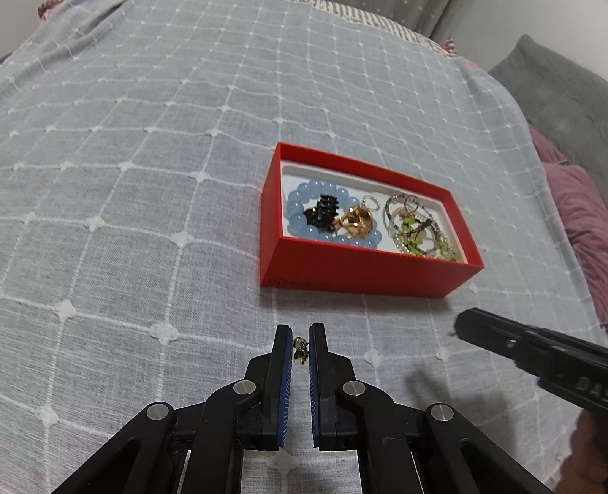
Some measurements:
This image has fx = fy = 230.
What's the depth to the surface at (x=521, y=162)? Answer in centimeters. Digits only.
51.7
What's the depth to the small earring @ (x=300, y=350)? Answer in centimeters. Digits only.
12.2
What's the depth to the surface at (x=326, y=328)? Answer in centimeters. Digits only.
19.0
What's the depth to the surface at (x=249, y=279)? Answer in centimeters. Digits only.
19.0
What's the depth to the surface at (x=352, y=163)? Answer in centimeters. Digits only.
21.9
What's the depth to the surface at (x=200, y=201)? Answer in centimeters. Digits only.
21.2
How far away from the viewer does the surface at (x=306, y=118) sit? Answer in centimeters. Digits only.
35.0
